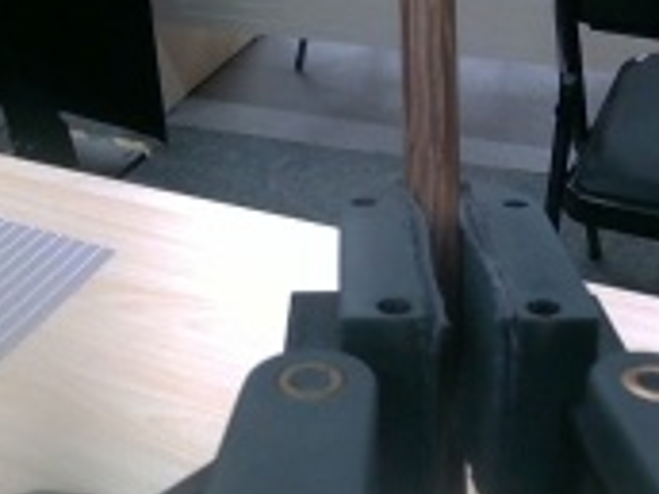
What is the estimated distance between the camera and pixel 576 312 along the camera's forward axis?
0.077 metres

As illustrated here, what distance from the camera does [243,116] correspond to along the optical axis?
2.044 metres

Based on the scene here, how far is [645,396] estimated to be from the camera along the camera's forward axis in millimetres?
70

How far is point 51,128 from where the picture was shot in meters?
1.827

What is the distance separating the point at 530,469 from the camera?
0.081 metres

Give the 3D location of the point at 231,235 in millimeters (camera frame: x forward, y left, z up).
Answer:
(557, 64, 9)

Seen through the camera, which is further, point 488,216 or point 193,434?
point 193,434

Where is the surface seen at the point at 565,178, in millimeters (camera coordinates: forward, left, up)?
(1013, -291, 86)

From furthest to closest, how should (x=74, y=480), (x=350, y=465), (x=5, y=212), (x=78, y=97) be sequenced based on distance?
(x=78, y=97) > (x=5, y=212) > (x=74, y=480) > (x=350, y=465)

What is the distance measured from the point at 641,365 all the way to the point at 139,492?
365 millimetres

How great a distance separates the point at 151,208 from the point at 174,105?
1596 mm

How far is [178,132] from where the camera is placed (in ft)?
6.621

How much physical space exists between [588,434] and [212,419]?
378mm

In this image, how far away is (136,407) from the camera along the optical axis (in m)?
0.445

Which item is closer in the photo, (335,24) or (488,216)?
(488,216)

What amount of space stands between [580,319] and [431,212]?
34mm

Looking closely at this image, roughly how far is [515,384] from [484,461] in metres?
0.012

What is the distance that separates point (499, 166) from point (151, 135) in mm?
730

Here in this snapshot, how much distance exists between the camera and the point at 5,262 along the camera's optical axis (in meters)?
0.558

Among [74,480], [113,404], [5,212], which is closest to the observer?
[74,480]

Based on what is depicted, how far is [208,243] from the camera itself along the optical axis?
0.552m

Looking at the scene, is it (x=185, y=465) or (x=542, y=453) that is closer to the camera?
(x=542, y=453)

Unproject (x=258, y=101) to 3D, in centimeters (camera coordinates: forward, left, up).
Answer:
(210.6, 17.8, 37.2)
